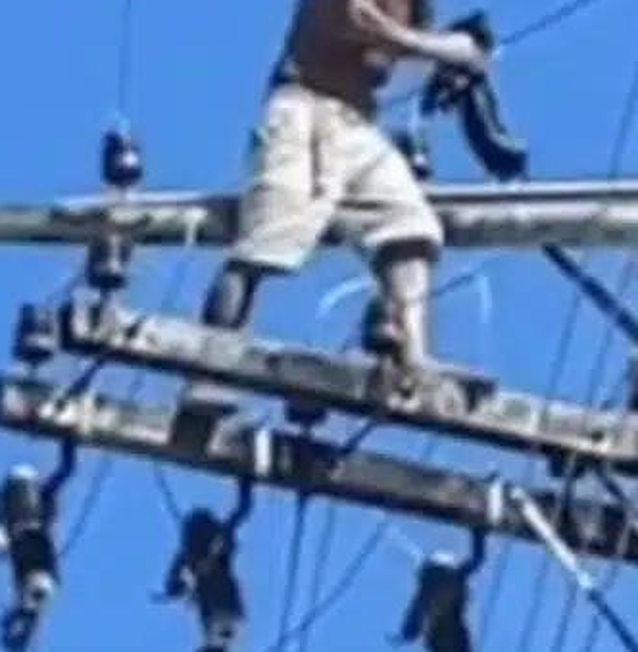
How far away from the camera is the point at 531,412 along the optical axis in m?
20.0

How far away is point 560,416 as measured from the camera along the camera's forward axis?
20.0 meters

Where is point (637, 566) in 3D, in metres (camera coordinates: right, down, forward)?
(0.93, 0.70, 20.36)

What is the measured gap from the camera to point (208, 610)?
20811mm

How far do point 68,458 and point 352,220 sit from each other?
1.08m

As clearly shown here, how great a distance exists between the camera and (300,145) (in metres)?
20.3

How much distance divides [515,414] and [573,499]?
0.38 meters

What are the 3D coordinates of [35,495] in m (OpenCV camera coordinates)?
(-0.86, 0.51, 21.07)

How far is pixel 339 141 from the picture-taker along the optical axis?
66.6 ft

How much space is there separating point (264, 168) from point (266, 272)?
1.22 feet

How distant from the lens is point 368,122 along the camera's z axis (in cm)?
2037

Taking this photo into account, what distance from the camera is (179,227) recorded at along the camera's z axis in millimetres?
20654

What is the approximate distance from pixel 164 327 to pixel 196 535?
124cm

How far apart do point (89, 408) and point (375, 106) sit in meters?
1.29

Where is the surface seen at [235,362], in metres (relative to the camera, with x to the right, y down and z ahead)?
(-0.24, 0.10, 19.67)

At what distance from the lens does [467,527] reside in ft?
66.9

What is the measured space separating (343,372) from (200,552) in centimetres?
122

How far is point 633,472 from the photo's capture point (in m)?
20.2
